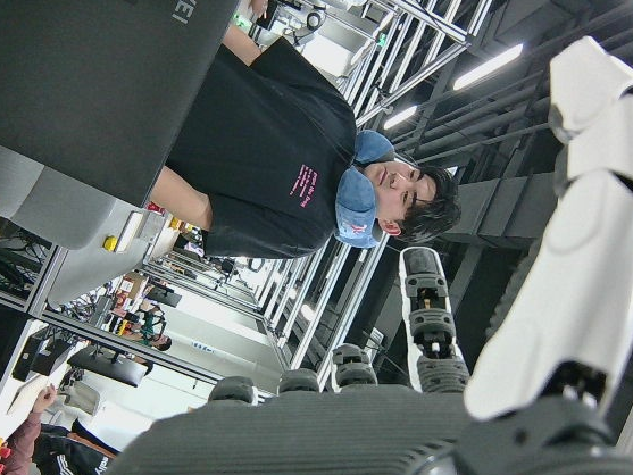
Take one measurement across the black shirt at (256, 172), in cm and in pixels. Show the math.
Physical size ≈ 47.4 cm
Endpoints: (236, 255), (289, 44)
Size in pixels = sqrt((289 - 236)^2 + (255 - 44)^2) = 218 px
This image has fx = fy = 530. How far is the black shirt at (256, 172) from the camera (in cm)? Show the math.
Distance from the camera = focal length * physical size / size in pixels = 530 * 47.4 / 218 = 115.2 cm
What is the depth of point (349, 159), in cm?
122.6
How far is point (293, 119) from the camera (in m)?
1.137
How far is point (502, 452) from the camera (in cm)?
6.8
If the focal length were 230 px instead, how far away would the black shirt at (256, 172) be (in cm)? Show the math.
Distance from the camera = focal length * physical size / size in pixels = 230 * 47.4 / 218 = 50.0 cm
